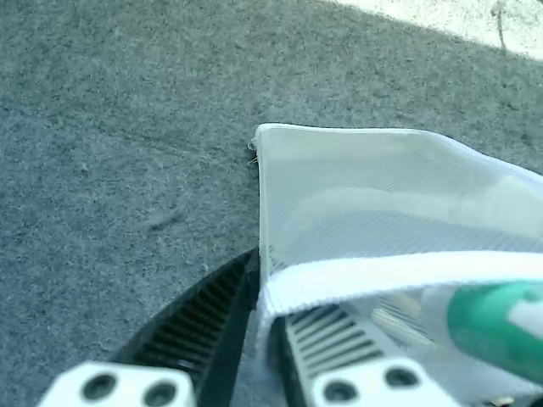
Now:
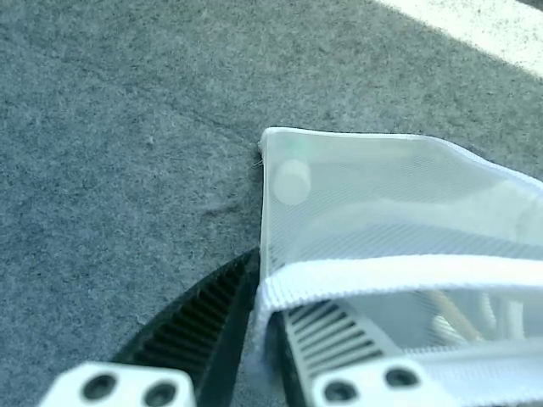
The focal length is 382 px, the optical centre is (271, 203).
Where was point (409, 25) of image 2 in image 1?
[320, 8]
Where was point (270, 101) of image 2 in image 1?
[196, 106]
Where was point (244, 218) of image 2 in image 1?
[191, 226]
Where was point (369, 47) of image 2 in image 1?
[284, 35]
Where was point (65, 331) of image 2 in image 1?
[32, 372]
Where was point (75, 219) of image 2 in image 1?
[22, 258]
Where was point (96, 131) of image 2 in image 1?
[28, 168]
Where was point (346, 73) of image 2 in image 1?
[266, 65]
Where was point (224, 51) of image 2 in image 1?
[142, 65]
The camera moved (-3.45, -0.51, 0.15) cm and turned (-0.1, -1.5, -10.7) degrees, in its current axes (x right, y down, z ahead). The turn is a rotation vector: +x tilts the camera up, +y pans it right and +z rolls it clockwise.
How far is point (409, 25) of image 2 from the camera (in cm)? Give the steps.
Same point in image 1: (320, 8)
Lens distortion: small
With the camera's turn undone = (320, 8) rotated by (0.1, 1.5, 10.7) degrees = (366, 20)
Parallax in x = 366 − 409 = -43 px
Pixels from centre = 366 − 271 = 95 px
Depth = (focal length × move right − pixels from centre × move ahead) ÷ parallax = (382 × (-3.45) − 95 × 0.15) ÷ (-43) = (-1317.9 − 14.25) ÷ (-43) = -1332.15 ÷ (-43) = 31.0 cm
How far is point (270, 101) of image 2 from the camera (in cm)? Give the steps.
Same point in image 1: (196, 106)
Lens distortion: small
With the camera's turn undone = (196, 106) rotated by (0.1, 1.5, 10.7) degrees = (226, 94)
Parallax in x = 226 − 270 = -44 px
Pixels from centre = 226 − 271 = -45 px
Depth = (focal length × move right − pixels from centre × move ahead) ÷ parallax = (382 × (-3.45) − (-45) × 0.15) ÷ (-44) = (-1317.9 − (-6.75)) ÷ (-44) = -1311.15 ÷ (-44) = 29.8 cm
